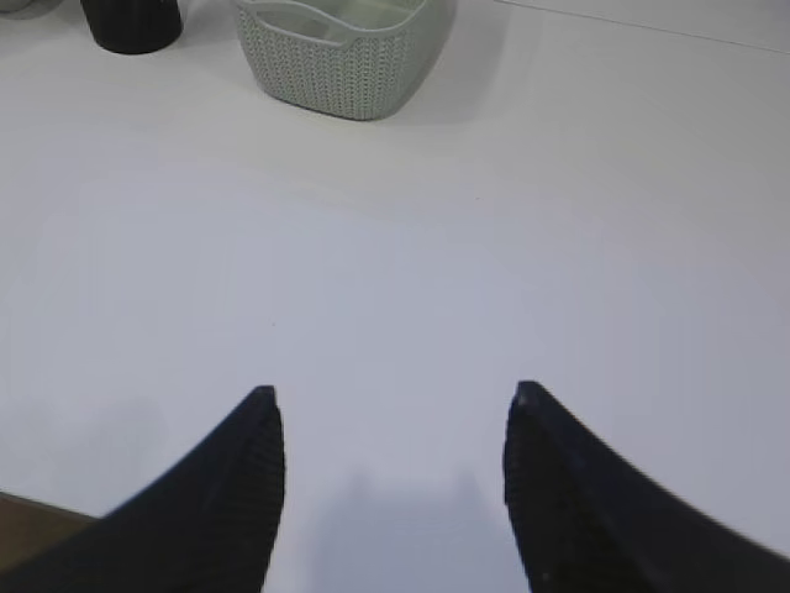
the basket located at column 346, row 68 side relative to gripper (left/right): left
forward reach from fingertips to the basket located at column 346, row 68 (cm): 37.9
